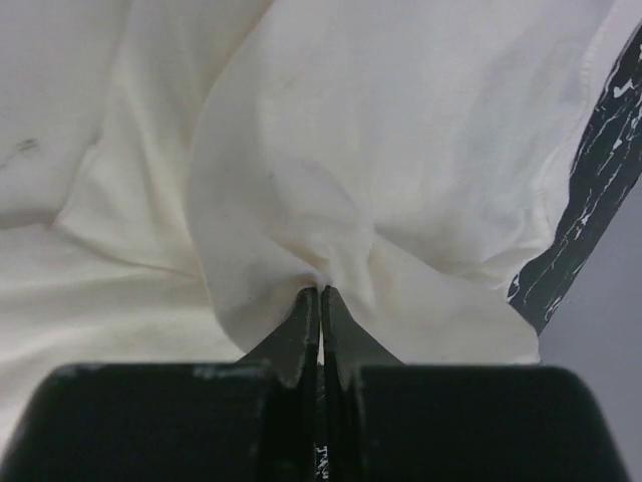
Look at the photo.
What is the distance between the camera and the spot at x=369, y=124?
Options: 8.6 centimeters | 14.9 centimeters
14.9 centimeters
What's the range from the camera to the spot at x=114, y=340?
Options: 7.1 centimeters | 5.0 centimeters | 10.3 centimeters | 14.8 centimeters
14.8 centimeters
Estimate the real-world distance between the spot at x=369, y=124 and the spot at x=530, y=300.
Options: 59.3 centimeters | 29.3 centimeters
29.3 centimeters
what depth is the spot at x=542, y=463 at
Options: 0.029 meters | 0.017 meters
0.029 meters
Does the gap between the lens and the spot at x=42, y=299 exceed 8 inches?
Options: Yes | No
No
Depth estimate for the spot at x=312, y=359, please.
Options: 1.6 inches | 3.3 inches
3.3 inches
